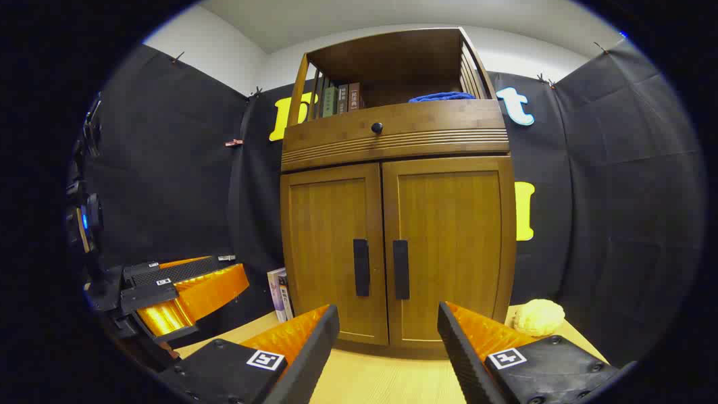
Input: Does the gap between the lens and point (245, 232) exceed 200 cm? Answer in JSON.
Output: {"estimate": false}
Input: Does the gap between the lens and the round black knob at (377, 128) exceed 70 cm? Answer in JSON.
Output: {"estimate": false}
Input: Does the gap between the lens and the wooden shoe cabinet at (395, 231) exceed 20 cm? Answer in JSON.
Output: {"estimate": true}
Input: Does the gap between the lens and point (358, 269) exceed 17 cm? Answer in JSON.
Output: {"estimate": true}
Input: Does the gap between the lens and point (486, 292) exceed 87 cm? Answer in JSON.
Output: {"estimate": false}
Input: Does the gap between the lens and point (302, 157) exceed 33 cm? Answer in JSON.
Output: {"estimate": true}
